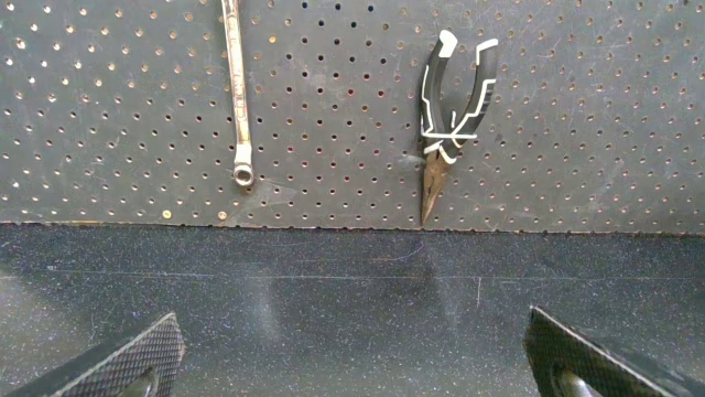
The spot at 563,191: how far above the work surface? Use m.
Its height is 0.047 meters.
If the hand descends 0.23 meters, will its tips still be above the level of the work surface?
No.
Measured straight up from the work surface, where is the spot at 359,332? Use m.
It's 0.000 meters up.
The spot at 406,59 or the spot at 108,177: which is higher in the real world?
The spot at 406,59 is higher.
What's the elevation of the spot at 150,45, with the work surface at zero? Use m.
Its height is 0.157 meters.
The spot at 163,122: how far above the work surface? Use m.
It's 0.098 meters up.
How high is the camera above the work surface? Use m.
The camera is at 0.227 meters.
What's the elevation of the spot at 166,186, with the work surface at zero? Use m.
Its height is 0.041 meters.
